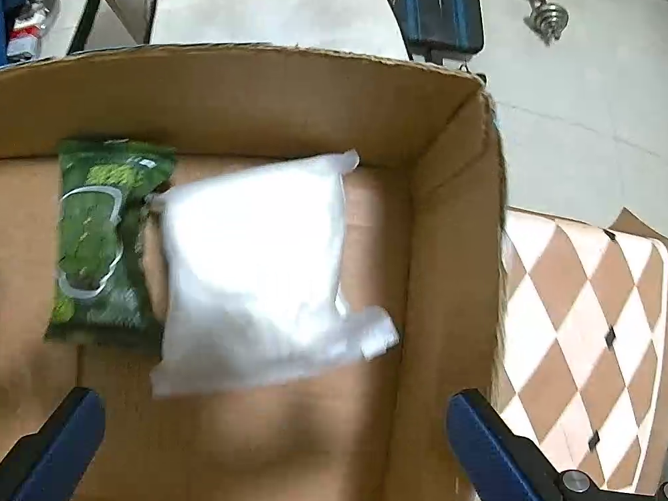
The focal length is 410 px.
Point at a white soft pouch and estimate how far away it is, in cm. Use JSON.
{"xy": [260, 313], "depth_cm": 17.9}
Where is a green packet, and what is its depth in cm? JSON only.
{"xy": [107, 180], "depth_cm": 20.2}
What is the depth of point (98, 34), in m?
0.910
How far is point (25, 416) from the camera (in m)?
0.237
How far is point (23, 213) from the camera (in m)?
0.244
